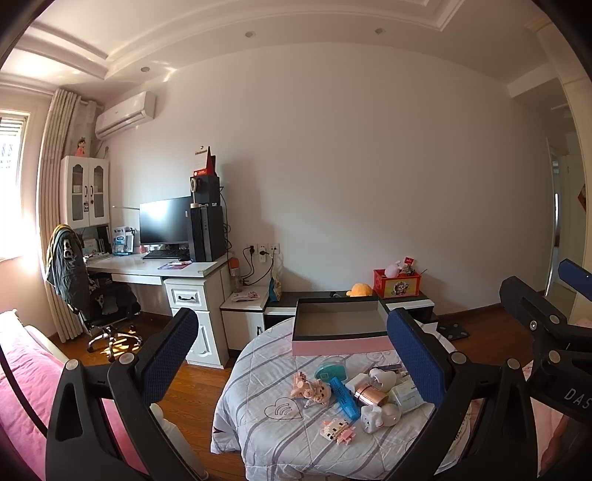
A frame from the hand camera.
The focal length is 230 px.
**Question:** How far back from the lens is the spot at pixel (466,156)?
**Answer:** 1.484 m

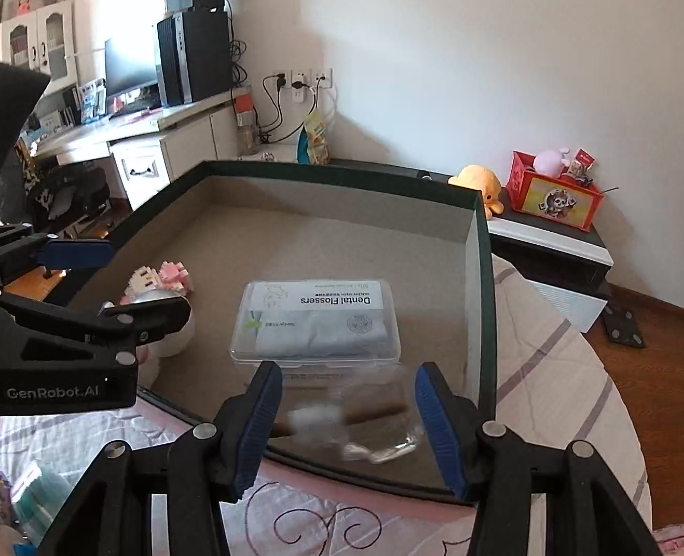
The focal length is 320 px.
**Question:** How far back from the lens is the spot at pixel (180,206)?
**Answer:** 0.283 m

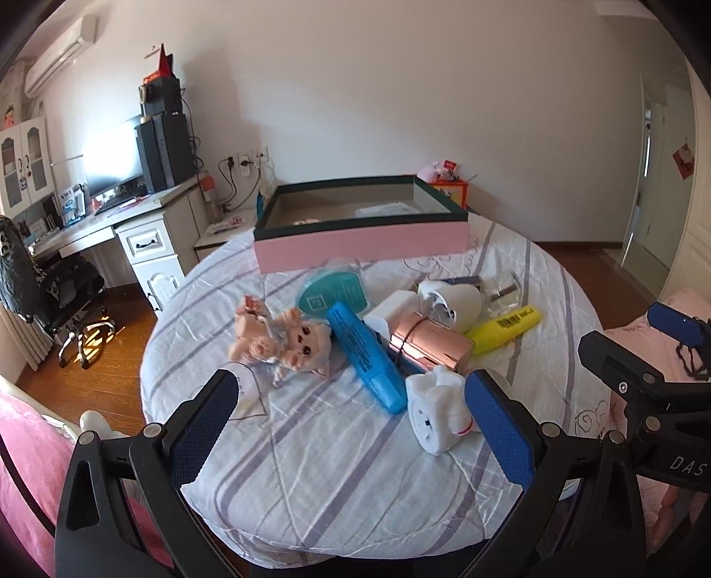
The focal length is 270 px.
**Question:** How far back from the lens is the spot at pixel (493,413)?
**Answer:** 0.080 m

